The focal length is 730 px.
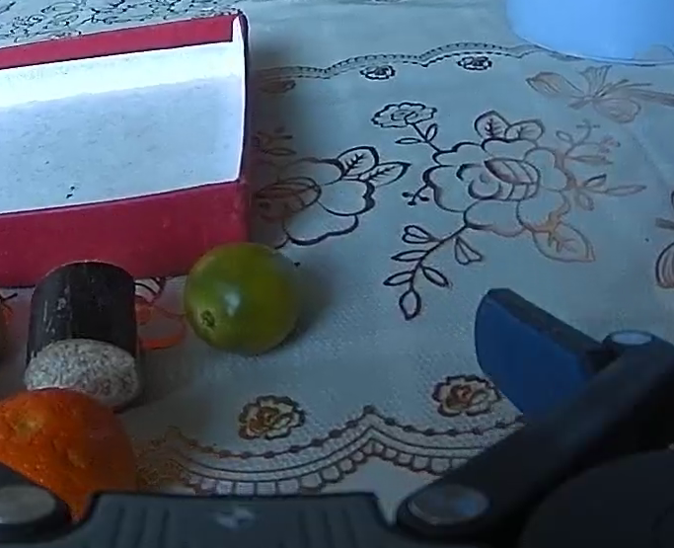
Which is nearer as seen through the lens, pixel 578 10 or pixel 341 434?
pixel 341 434

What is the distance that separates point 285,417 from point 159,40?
268mm

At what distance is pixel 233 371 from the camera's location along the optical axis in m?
0.219

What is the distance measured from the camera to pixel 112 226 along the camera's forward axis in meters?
0.239

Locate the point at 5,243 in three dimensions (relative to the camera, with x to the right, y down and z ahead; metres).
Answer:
(-0.115, -0.008, 0.239)

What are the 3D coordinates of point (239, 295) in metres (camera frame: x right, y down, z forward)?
(-0.028, 0.006, 0.210)

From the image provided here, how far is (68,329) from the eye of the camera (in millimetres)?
192

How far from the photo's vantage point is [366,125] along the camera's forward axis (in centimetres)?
33.9

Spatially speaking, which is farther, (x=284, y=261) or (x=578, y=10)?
(x=578, y=10)

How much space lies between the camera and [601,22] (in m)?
0.377

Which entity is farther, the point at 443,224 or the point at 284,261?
the point at 443,224

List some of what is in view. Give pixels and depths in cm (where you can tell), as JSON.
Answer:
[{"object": "lace cloth", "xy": [650, 181]}, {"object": "orange fruit", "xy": [53, 442], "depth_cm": 16.0}, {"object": "green fruit", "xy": [241, 299], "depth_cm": 21.0}]

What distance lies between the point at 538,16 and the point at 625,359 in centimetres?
36.2

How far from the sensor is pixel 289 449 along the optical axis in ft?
0.632

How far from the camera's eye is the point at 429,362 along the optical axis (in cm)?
21.6

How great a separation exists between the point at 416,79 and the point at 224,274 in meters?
0.206

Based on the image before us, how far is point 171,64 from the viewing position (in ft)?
1.295

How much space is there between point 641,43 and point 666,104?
0.064 meters
